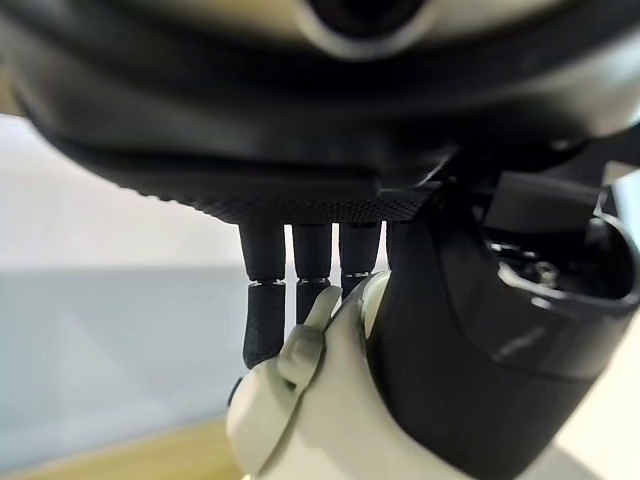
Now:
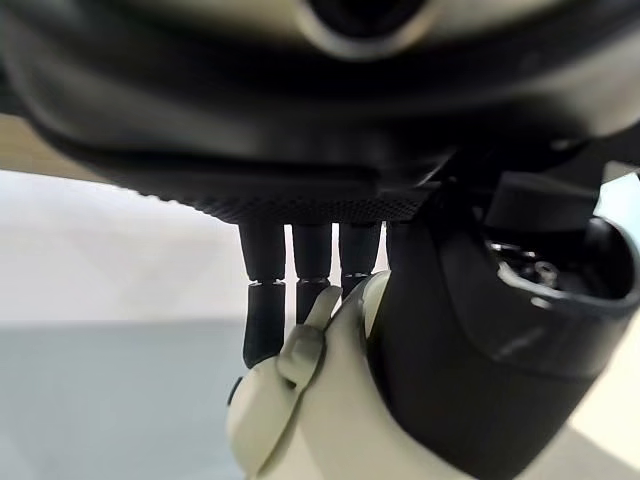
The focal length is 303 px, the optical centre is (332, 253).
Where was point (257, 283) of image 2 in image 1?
on the gripper
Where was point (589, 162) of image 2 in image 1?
on the gripper
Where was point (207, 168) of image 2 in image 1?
on the gripper
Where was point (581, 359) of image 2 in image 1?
on the gripper
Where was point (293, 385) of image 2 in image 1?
moved
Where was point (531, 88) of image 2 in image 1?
on the gripper
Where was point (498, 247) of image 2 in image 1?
on the gripper
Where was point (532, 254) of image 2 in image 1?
on the gripper
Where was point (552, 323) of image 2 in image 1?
on the gripper
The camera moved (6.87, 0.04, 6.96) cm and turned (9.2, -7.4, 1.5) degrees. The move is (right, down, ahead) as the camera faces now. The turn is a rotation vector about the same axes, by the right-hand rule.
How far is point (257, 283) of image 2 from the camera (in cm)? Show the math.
In image 1: it moves with the camera, so can't triangulate
Estimated depth: about 13.9 cm
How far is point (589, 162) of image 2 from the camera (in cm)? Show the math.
In image 1: it moves with the camera, so can't triangulate
Estimated depth: about 5.8 cm
